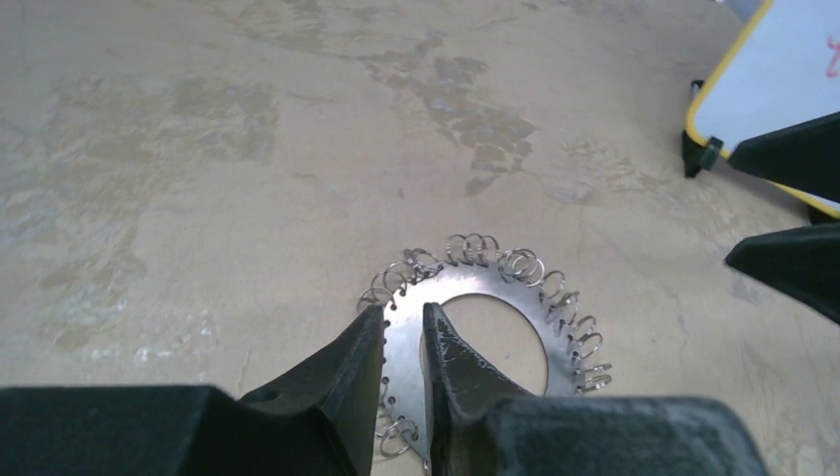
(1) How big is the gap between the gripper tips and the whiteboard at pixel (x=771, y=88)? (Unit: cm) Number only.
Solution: 42.7
